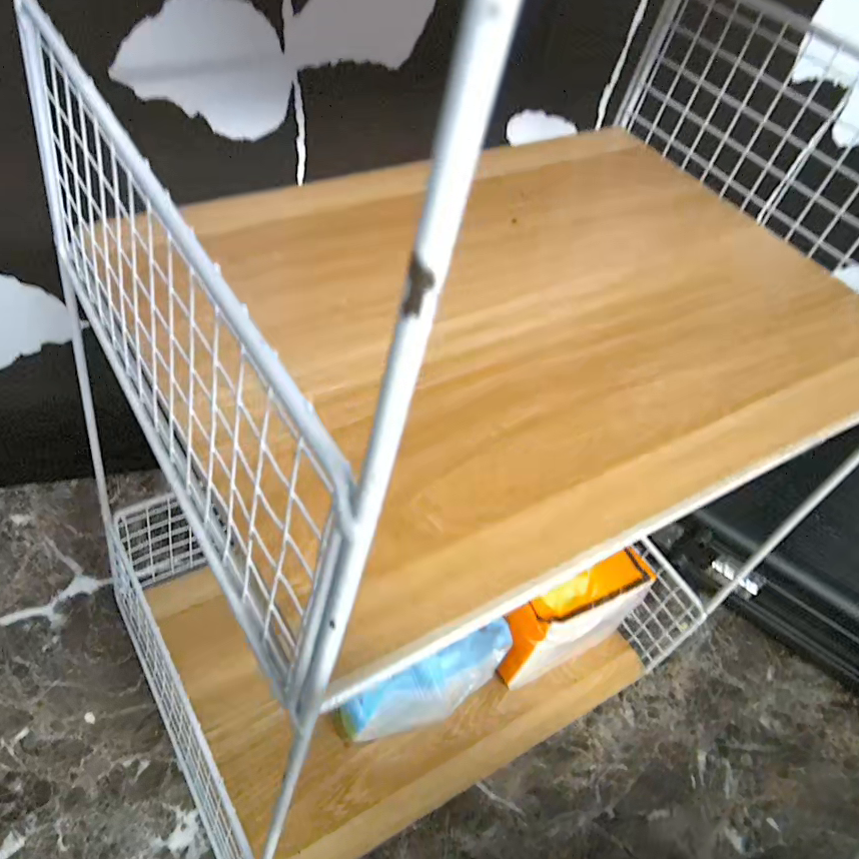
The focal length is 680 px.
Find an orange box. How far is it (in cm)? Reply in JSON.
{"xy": [584, 608], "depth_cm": 37.7}
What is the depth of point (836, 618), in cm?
44.8
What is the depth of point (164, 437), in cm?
20.3
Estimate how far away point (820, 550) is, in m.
0.464
